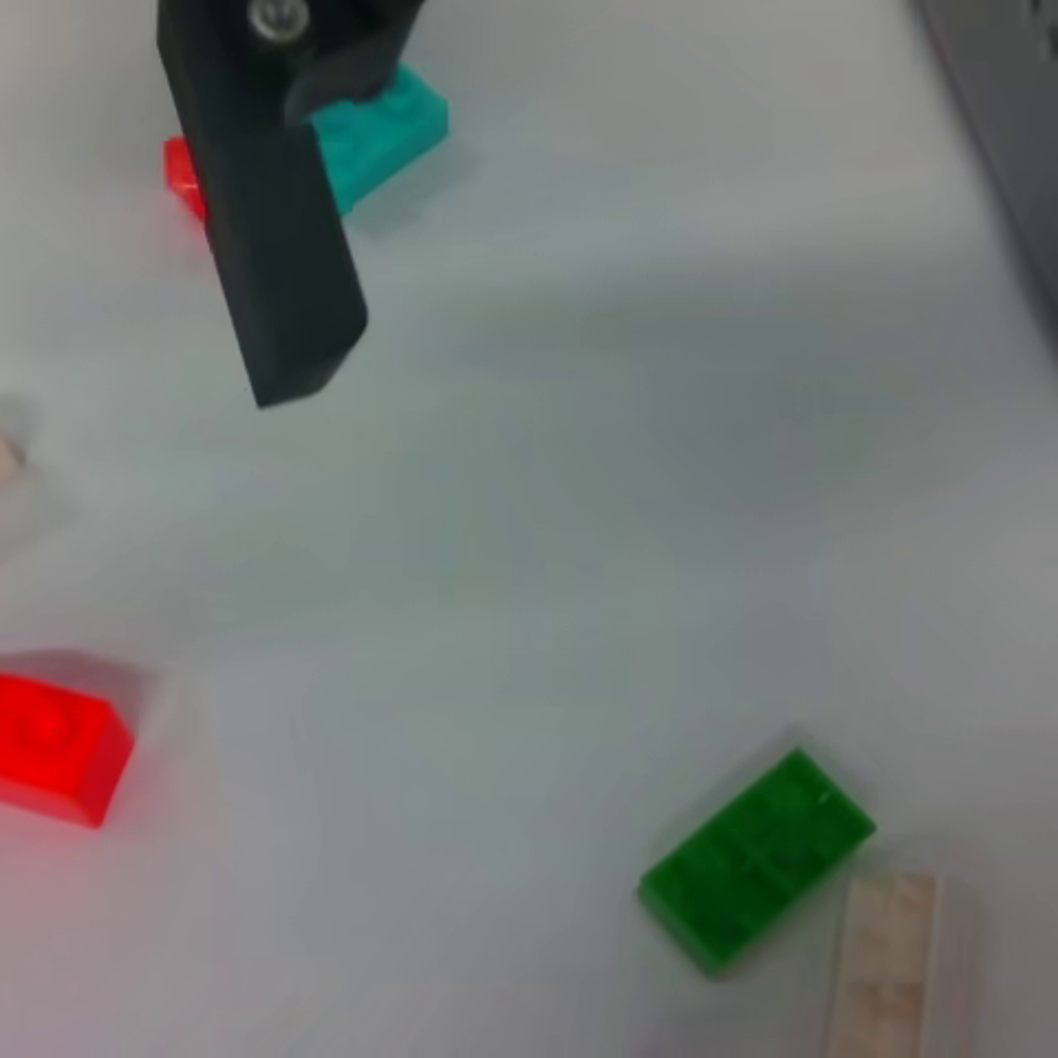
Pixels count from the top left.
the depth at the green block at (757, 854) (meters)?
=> The green block at (757, 854) sits about 0.196 m away.
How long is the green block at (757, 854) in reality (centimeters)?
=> That's around 3.3 cm.
